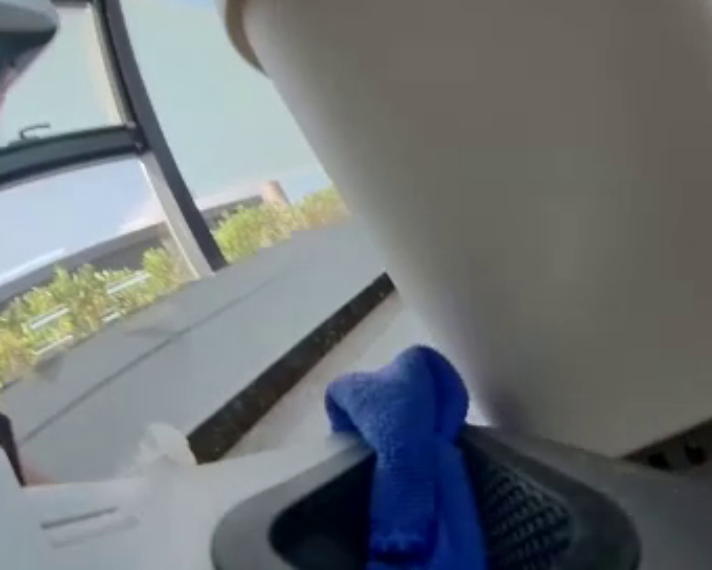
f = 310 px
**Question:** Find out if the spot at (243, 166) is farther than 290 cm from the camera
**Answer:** no

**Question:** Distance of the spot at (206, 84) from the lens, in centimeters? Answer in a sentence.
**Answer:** Seen from the camera, the spot at (206, 84) lies at a depth of 144.2 cm.

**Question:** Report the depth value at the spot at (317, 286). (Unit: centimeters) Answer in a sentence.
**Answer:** The spot at (317, 286) has a depth from the camera of 110.1 cm.

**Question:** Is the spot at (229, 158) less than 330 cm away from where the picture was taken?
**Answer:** yes

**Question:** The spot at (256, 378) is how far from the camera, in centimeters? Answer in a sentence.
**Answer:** From the viewpoint of this photo, the spot at (256, 378) is 84.3 cm away.

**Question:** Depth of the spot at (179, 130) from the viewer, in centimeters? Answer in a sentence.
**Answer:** The camera is separated from the spot at (179, 130) by 127.5 cm.

